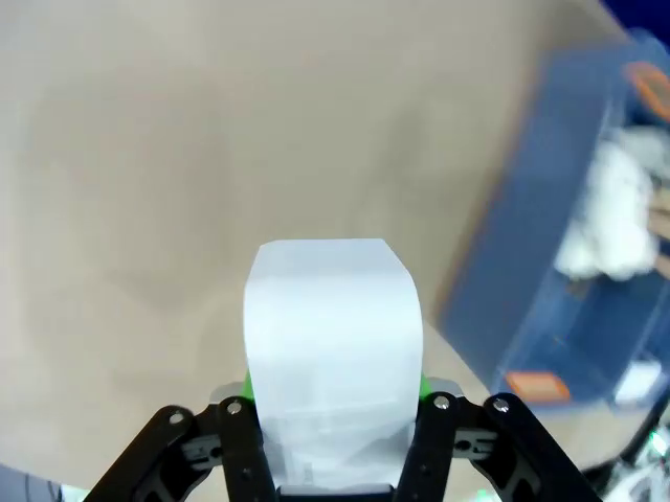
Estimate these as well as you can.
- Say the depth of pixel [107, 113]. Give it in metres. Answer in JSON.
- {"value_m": 0.182}
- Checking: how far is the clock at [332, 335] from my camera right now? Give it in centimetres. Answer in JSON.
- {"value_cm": 9.6}
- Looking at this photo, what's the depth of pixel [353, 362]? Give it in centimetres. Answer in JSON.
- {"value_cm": 9.7}
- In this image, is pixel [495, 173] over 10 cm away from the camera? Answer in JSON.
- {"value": true}
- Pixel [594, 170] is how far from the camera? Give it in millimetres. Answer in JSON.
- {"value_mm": 174}
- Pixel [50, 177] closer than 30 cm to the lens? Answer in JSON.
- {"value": true}
